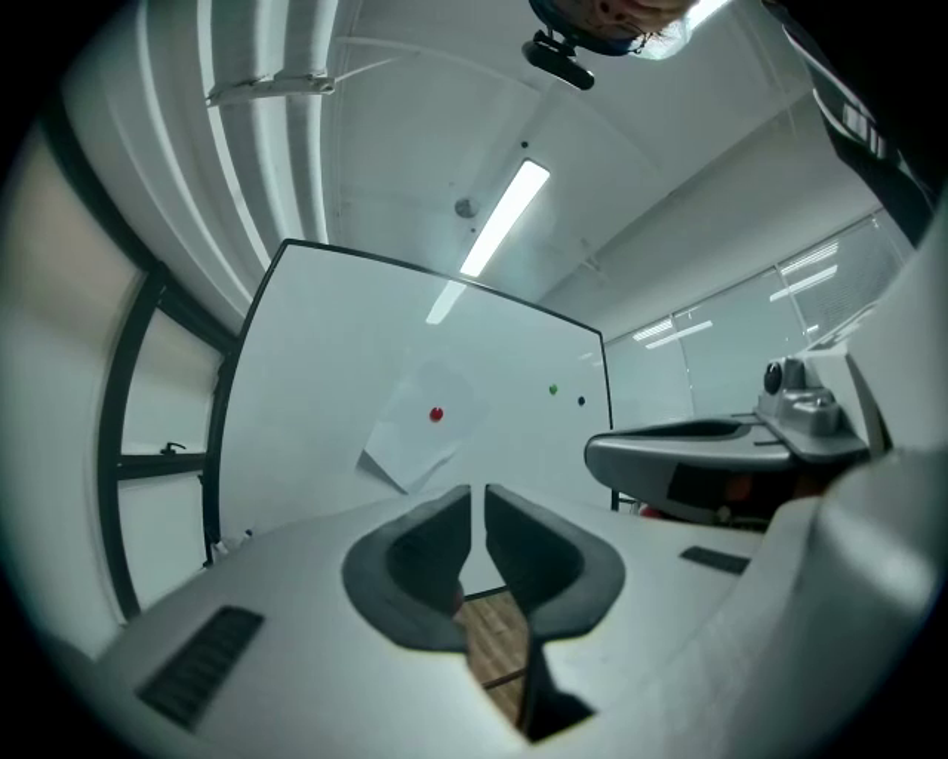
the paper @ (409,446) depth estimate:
47.1 cm.
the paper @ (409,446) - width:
19.6 cm.
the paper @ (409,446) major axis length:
28.8 cm.
